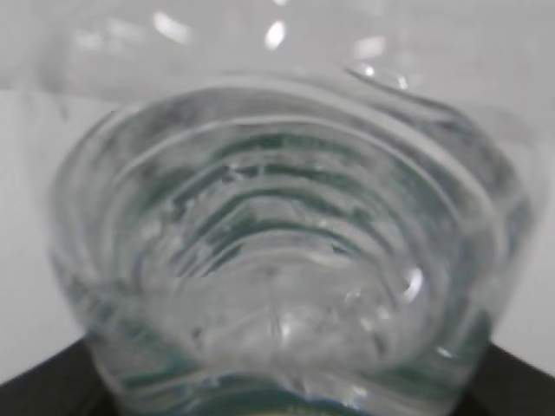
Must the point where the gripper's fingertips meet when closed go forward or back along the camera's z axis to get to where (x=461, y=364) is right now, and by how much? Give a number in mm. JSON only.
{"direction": "back", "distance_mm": 50}

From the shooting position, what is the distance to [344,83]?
280 mm

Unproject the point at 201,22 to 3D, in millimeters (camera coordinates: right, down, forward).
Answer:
(-49, -108, 272)

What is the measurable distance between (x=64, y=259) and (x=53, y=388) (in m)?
0.121

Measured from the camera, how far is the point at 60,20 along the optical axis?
0.281 m

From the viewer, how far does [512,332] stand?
0.154 metres

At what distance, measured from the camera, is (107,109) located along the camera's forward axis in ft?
0.874

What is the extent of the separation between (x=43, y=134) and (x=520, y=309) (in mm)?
251

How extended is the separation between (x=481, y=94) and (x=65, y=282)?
0.838ft

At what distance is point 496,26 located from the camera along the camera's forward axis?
0.821 feet

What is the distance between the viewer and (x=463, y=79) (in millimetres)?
269

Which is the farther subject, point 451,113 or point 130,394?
point 451,113

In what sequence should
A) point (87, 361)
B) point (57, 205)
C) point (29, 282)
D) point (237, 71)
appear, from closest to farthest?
point (87, 361)
point (29, 282)
point (57, 205)
point (237, 71)

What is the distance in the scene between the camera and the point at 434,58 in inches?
10.43

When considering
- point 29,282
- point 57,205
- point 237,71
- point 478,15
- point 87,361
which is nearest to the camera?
point 87,361

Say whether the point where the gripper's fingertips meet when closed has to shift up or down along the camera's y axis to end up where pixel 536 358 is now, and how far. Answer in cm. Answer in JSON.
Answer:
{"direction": "down", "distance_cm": 3.1}

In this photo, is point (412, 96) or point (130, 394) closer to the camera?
point (130, 394)

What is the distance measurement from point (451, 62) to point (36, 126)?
25.2 centimetres

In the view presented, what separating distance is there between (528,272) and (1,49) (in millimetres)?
343

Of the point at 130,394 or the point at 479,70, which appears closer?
the point at 130,394

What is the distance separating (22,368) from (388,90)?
24.2cm

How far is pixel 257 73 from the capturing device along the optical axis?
0.284 metres

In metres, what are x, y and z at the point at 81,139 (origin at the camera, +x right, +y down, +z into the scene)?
(-0.110, -0.030, 0.239)

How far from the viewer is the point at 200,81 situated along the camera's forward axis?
28.8cm

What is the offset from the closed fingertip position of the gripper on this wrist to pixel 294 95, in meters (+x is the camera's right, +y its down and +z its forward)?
(0.011, -0.089, 0.159)

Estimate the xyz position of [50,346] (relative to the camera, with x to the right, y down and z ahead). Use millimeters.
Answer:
(-78, 52, 146)

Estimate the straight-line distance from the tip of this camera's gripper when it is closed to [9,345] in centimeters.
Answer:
9.8
